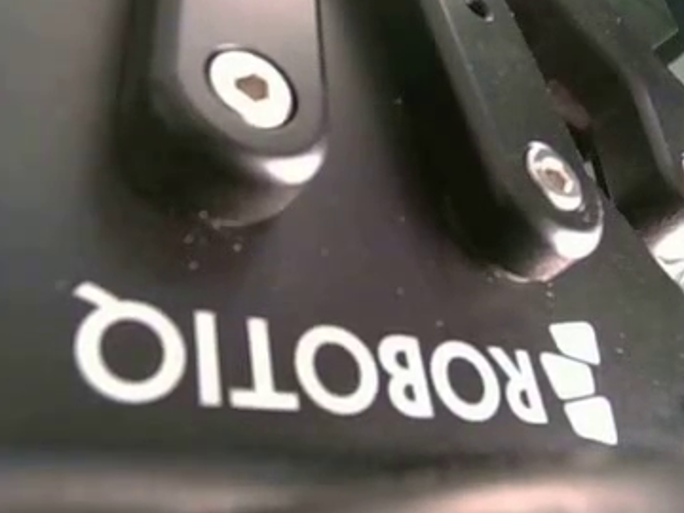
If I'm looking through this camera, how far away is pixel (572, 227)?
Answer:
83 mm
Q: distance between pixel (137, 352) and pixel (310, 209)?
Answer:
24 mm
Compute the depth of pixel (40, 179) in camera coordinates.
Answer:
65 mm
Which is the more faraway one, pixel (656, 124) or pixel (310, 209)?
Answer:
Pixel (656, 124)
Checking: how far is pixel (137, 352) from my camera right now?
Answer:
62 mm
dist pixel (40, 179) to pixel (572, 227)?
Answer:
55 mm
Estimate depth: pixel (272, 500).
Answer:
61 mm
